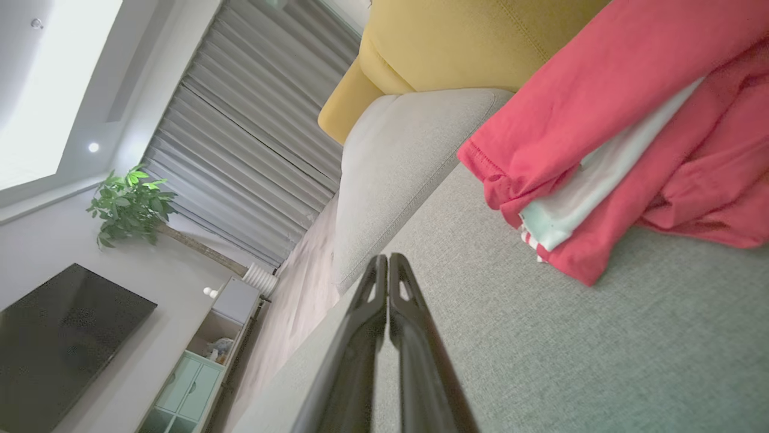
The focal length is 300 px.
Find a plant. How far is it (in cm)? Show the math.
Pixel: (129, 204)
Opposite edges: (87, 208), (172, 202)
Span in the image = sqrt((172 - 87)^2 + (208 - 202)^2) = 85 px
Real span ≈ 82.9 cm
Depth = focal length * real span / span in the image = 300 * 82.9 / 85 = 292.6 cm
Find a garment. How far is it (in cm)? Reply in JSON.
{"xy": [630, 109], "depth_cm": 13.9}
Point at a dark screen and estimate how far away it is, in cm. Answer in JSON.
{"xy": [54, 337], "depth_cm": 183.4}
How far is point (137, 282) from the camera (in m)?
2.609
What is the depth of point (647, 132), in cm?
14.1
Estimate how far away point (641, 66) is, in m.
0.145
